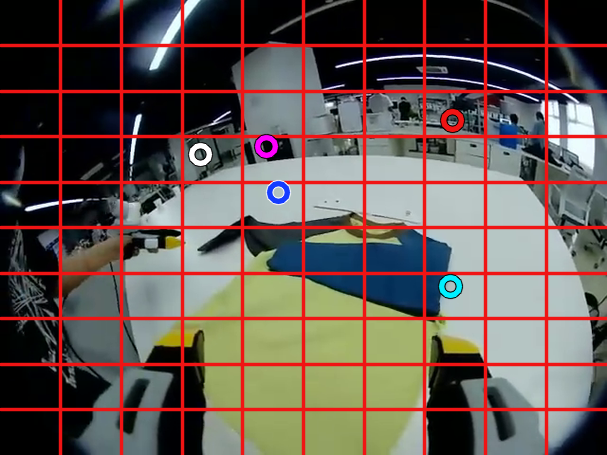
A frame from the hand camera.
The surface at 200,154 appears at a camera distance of 4.699 meters.
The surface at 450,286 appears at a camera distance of 0.243 meters.
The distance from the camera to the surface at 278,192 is 0.726 meters.
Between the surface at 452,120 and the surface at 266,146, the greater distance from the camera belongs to the surface at 452,120.
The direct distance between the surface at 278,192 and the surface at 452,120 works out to 5.628 meters.
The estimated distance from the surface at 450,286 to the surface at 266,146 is 2.803 meters.
